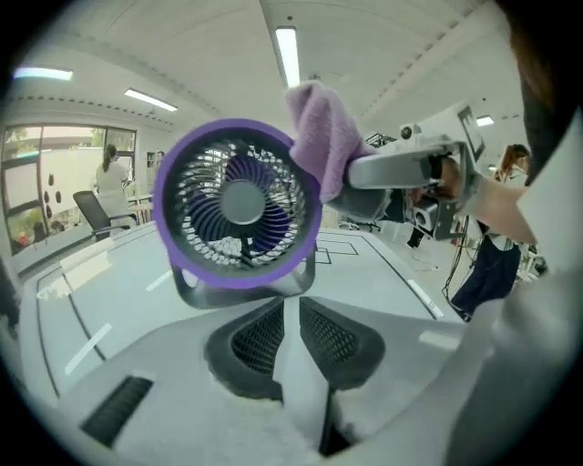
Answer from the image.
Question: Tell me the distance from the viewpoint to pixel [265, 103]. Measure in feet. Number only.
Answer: 8.3

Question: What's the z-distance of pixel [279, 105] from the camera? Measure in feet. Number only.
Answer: 8.5

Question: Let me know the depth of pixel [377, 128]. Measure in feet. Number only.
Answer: 9.4

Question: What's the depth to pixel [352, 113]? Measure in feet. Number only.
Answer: 8.8

